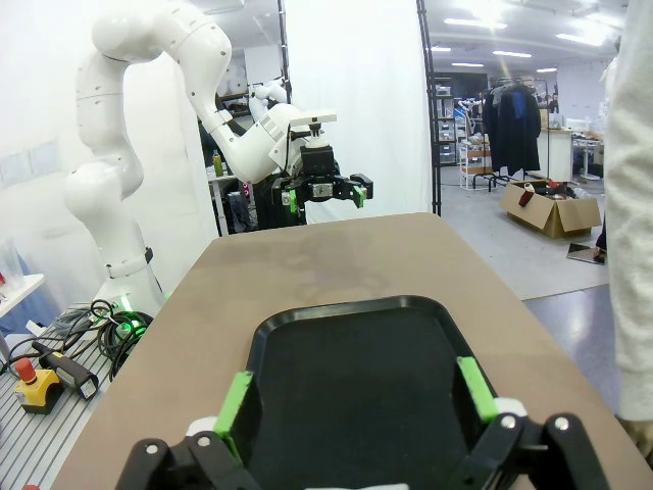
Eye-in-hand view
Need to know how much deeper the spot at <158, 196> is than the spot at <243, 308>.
1.20 metres.
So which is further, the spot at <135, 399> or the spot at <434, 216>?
The spot at <434, 216>.
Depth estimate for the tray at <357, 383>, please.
0.39 metres.
